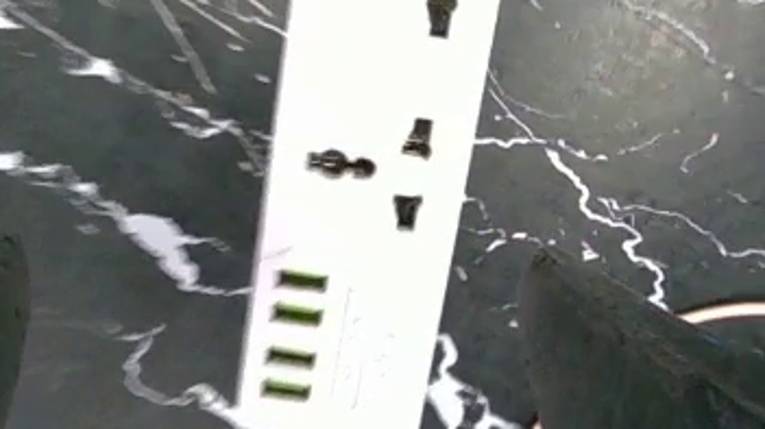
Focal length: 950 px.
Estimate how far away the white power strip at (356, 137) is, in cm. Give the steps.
True size: about 4.8 cm
Edge pixels: (276, 124), (469, 157)
Apparent size = sqrt((469 - 276)^2 + (157 - 124)^2) = 196 px
Depth = focal length * true size / apparent size = 950 * 4.8 / 196 = 23.3 cm
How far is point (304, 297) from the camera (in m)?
0.244
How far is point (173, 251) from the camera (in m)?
0.275
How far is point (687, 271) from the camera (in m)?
0.266
